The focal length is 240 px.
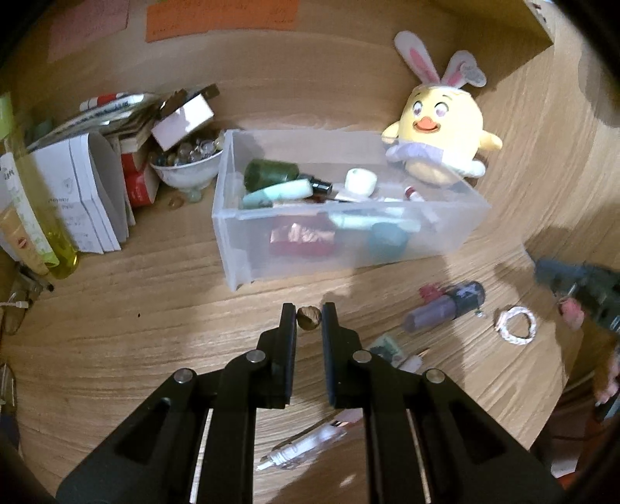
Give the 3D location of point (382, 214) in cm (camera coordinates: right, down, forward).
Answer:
(5.4, -2.6, 16.7)

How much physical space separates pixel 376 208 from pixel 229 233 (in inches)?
3.95

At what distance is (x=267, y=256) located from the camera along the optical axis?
17.2 cm

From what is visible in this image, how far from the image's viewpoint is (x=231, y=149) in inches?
8.94

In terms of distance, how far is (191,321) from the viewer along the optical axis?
162mm

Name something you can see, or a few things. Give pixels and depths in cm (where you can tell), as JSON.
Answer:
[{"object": "pen", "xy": [410, 362], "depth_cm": 14.5}, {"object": "purple spray bottle", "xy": [434, 316], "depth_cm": 16.4}, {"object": "clear tube", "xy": [305, 447]}, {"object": "clear plastic bin", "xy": [240, 248]}, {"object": "yellow chick plush", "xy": [441, 135], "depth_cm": 28.2}, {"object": "green square packet", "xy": [383, 347], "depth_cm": 15.1}]

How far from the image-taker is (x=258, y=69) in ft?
0.848

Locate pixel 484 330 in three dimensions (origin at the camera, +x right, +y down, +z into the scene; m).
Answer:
(0.170, 0.077, 0.175)

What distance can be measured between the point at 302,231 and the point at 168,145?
200 millimetres

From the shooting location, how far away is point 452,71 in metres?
0.270

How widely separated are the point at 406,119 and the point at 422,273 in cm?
27.2

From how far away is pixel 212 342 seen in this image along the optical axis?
15.3cm

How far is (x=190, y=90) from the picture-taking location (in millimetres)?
243

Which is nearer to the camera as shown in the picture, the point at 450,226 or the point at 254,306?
the point at 254,306

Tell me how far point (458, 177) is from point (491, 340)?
0.185 meters

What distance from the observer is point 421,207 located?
0.560 ft

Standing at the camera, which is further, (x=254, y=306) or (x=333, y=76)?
(x=333, y=76)
